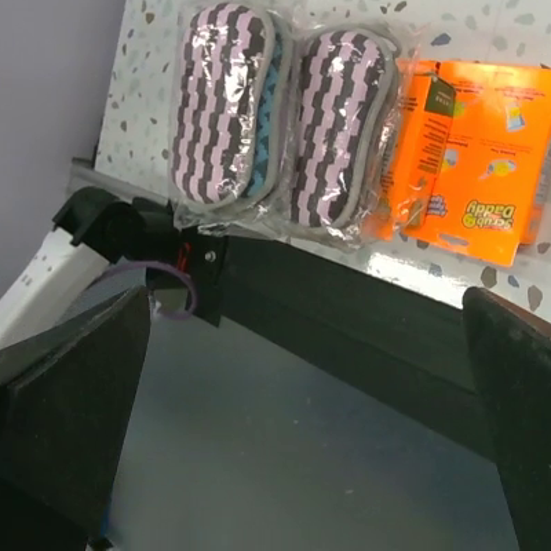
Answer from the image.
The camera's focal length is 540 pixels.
Question: From the wrist camera, does the orange cardboard packet at (511, 109) show up left or right of the gripper?
Answer: Right

Question: if the hand moves 50cm straight ahead, does it still fall short of the orange cardboard packet at (511, 109)
Answer: No

